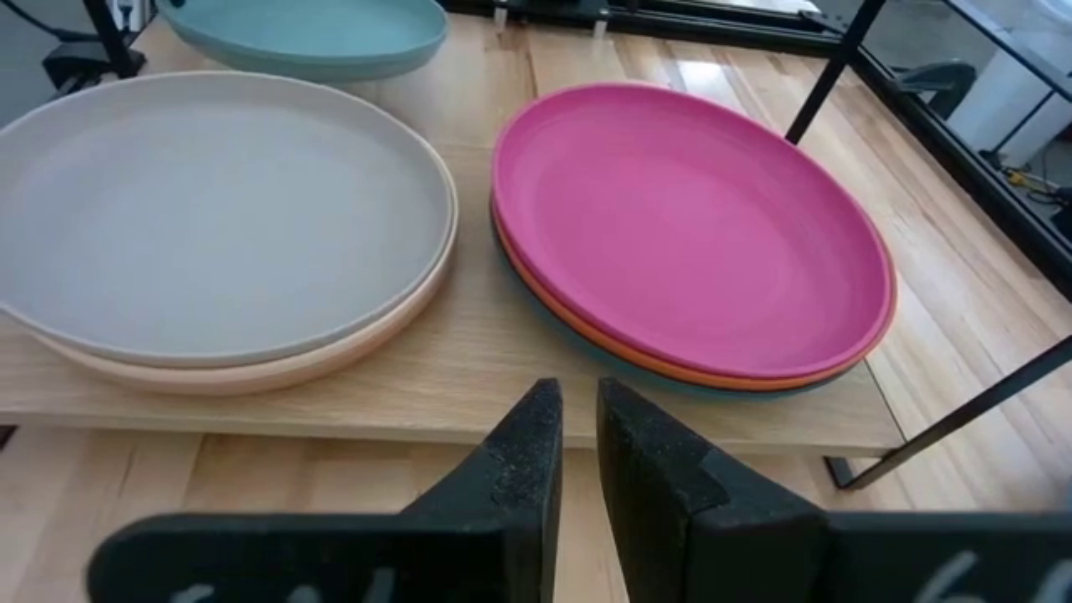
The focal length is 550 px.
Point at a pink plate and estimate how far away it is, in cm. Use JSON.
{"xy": [687, 218], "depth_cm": 29.2}
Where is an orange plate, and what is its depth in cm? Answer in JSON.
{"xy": [672, 369], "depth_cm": 20.8}
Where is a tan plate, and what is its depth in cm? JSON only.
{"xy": [268, 372], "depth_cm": 19.1}
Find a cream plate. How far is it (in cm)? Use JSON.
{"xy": [200, 211], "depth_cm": 24.8}
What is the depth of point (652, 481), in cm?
7.3
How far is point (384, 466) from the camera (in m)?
0.25
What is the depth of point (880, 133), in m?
0.54
